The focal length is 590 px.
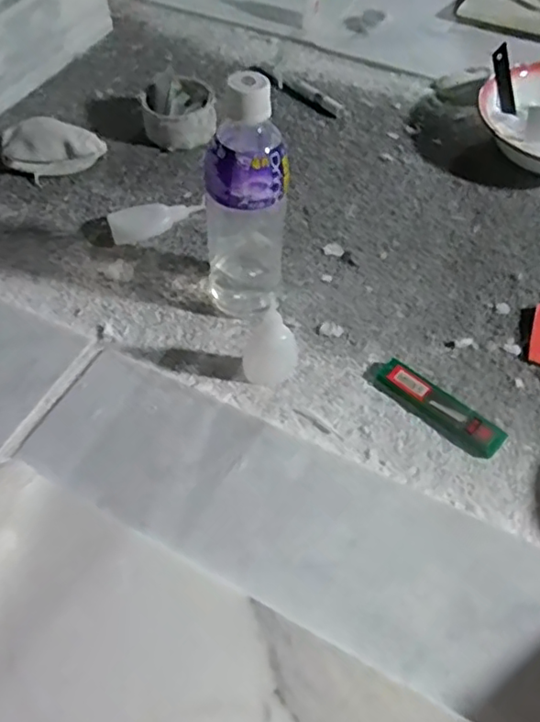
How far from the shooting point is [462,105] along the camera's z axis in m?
0.740

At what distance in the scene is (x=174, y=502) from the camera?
432mm

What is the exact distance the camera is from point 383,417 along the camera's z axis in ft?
1.600

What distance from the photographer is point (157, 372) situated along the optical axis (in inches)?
19.87

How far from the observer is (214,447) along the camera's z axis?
0.463 m

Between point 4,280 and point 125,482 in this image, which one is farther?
point 4,280

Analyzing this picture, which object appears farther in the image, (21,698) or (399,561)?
(399,561)

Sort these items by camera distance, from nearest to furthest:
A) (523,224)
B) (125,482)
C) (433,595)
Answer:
(433,595) < (125,482) < (523,224)

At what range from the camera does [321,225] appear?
0.618 meters

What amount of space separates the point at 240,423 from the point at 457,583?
19.7cm

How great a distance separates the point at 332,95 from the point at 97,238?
352 mm

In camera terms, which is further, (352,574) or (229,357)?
(229,357)

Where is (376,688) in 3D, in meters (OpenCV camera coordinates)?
(0.063, 0.195, 0.352)

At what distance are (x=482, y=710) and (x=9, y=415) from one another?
0.397 m

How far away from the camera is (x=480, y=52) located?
2.673ft

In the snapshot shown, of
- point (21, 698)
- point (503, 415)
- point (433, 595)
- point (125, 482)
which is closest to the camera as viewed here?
point (21, 698)

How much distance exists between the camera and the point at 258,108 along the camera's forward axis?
0.405 metres

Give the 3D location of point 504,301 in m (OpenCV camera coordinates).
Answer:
(0.224, -0.057, 0.563)

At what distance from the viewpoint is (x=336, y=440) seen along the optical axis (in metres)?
0.473

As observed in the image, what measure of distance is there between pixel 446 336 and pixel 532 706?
0.297m

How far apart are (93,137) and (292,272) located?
27.7 cm

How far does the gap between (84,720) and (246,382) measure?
0.875 feet

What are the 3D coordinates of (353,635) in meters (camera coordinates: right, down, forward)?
(0.054, 0.178, 0.384)
